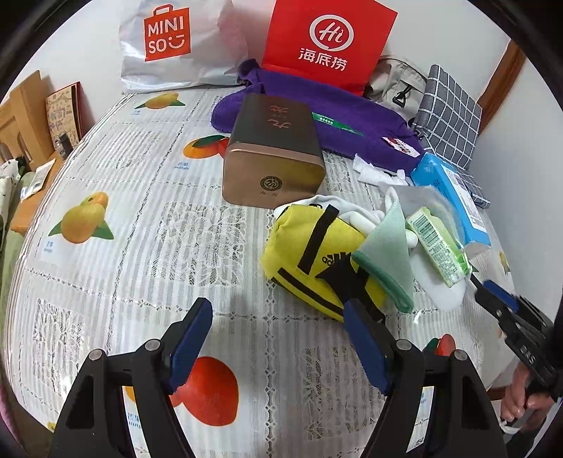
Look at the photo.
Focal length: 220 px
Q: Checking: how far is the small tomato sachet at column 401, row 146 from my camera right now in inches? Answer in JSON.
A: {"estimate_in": 12.9}
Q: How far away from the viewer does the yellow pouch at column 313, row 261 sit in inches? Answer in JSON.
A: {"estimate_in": 6.2}
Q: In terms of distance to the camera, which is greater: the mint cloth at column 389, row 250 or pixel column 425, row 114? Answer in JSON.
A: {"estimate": "pixel column 425, row 114"}
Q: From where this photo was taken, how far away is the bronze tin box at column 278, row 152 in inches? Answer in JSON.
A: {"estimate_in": 6.0}
